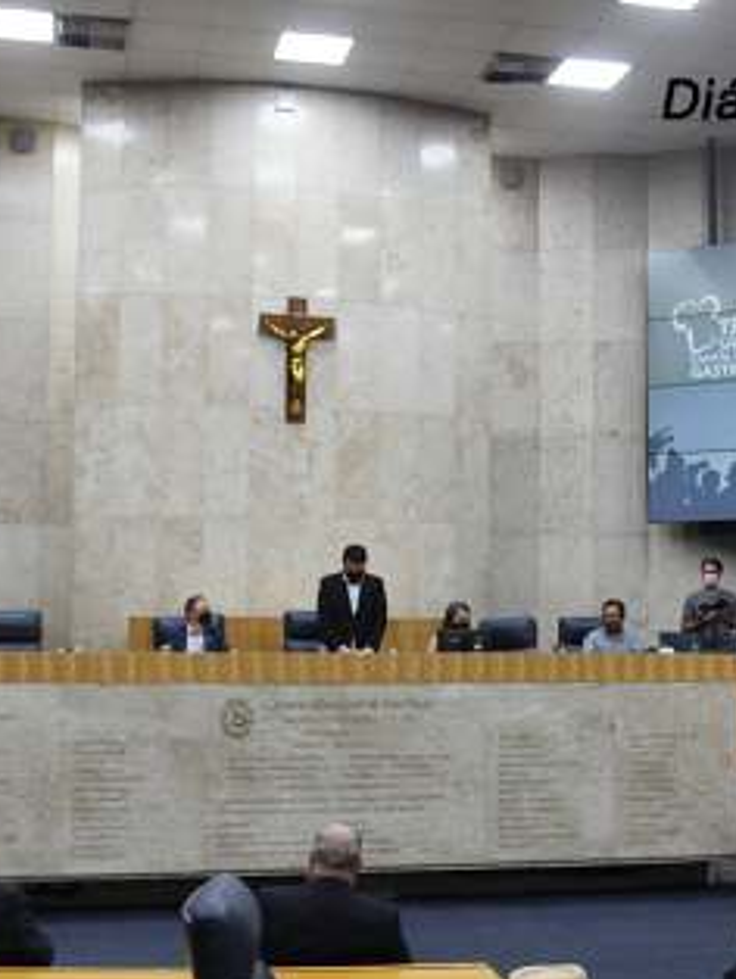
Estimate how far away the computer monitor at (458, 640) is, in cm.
1028.1
